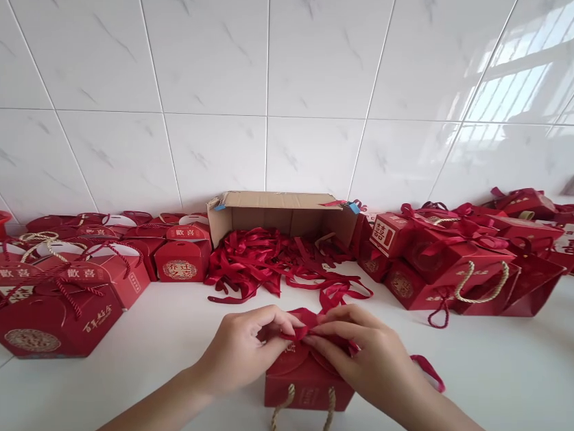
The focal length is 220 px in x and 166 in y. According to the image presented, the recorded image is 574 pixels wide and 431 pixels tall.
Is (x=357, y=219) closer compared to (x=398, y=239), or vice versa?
(x=398, y=239)

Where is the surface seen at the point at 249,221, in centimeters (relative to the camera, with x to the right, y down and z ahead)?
(-12.2, 2.8, 69.4)

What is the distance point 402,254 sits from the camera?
44.0 centimetres

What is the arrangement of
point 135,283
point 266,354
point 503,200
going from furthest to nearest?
point 503,200 > point 135,283 > point 266,354

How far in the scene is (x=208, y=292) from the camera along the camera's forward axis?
1.377 ft

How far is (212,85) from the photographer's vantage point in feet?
1.692

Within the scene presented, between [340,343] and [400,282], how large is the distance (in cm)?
28.6

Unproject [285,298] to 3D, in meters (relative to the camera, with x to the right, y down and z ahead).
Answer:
(-0.005, 0.221, 0.421)

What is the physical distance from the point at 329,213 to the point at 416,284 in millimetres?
346

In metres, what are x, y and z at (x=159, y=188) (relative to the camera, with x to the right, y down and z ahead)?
(-0.376, -0.105, 0.622)

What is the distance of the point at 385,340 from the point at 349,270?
36.3 cm

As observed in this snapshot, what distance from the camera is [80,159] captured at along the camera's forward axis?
57.6cm

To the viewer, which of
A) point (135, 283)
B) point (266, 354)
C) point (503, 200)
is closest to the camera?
point (266, 354)

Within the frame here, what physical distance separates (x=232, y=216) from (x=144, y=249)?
29.8 centimetres

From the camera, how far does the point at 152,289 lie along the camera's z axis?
0.423 m

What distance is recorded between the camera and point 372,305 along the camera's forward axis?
1.377ft

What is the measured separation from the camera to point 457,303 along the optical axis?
0.423 m

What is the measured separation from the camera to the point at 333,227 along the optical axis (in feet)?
2.170

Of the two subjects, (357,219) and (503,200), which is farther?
(503,200)

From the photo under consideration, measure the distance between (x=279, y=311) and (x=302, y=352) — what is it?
71 millimetres

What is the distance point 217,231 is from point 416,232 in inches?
18.02

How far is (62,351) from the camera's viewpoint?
253 millimetres

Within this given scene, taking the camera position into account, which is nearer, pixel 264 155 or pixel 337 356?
pixel 337 356
